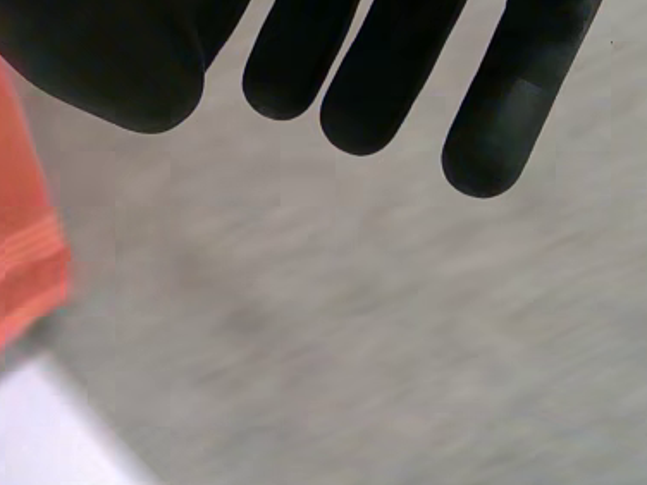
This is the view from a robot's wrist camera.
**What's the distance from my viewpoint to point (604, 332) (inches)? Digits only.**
22

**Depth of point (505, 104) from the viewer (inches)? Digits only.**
5

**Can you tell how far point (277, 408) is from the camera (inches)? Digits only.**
23

